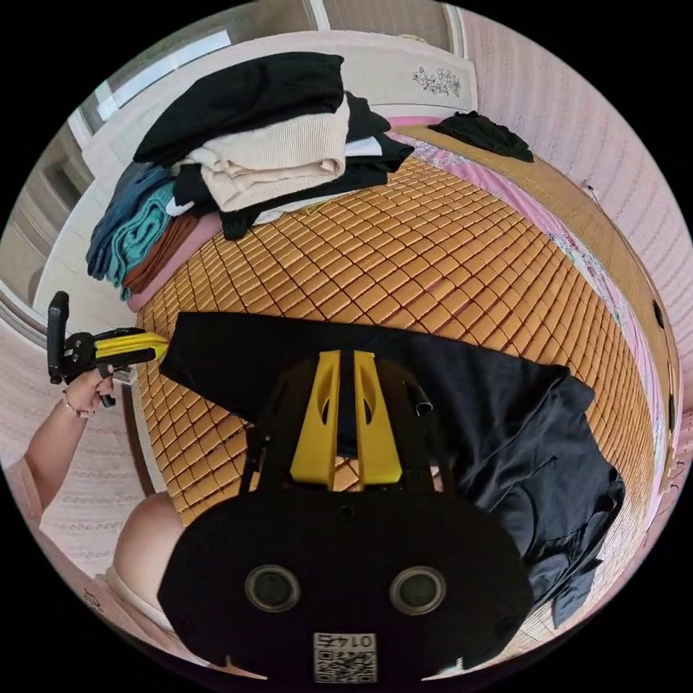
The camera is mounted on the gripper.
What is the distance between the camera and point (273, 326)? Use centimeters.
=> I'd say 23.4 centimeters.
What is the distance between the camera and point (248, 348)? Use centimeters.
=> I'd say 23.0 centimeters.
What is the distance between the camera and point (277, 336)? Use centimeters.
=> I'd say 22.8 centimeters.
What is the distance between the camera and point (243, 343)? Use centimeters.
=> I'd say 23.3 centimeters.
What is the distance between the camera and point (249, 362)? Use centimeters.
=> I'd say 22.5 centimeters.
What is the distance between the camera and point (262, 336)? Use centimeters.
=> I'd say 23.1 centimeters.
